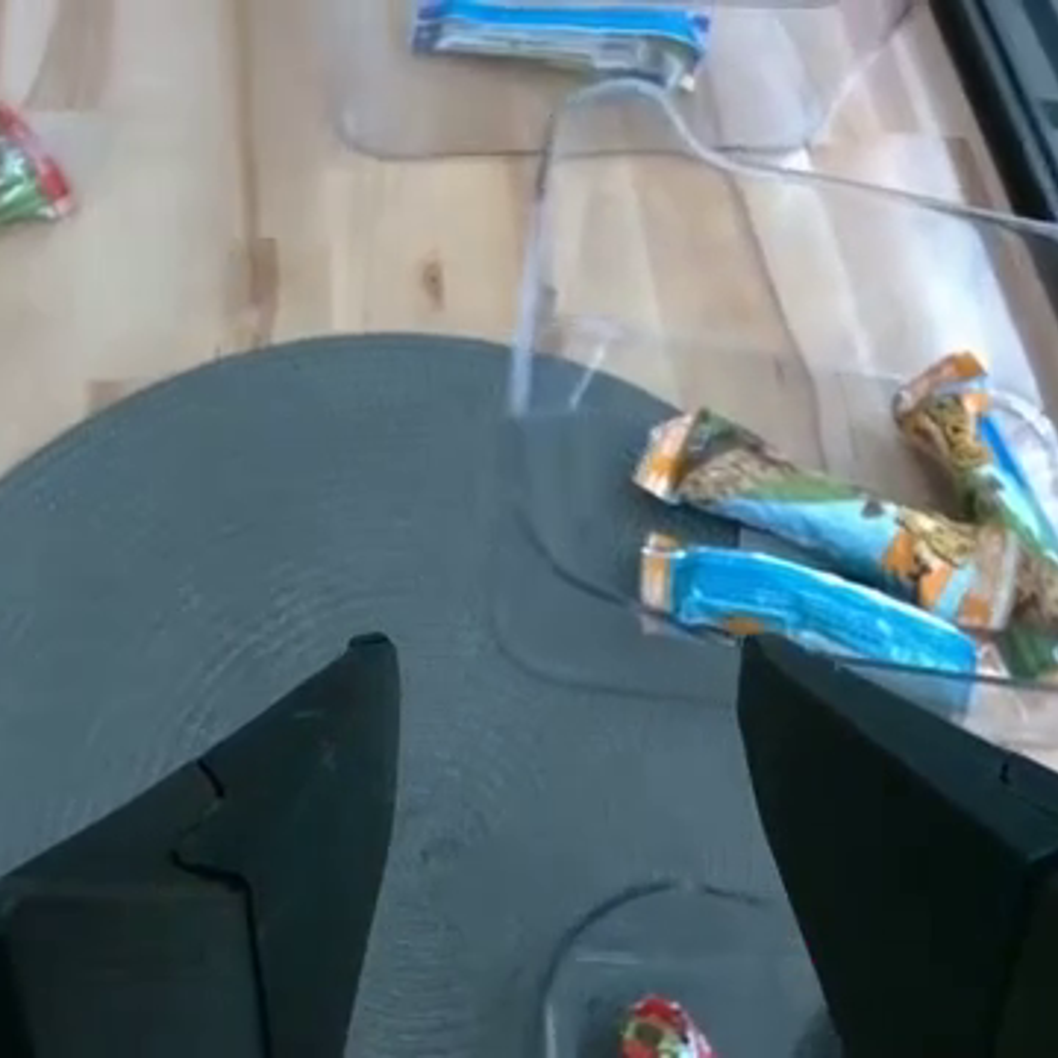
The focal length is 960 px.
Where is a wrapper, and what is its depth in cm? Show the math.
Pixel: (933, 559)
Opposite edges: (650, 445), (1016, 591)
Span in the image = √((1016 - 650)² + (591 - 445)²) = 394 px
Physical span ≈ 13.5 cm
Distance = focal length · physical span / span in the image = 960 · 13.5 / 394 = 32.9 cm
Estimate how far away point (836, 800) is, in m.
0.083
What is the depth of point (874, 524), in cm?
32.5
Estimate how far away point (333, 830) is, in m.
0.076
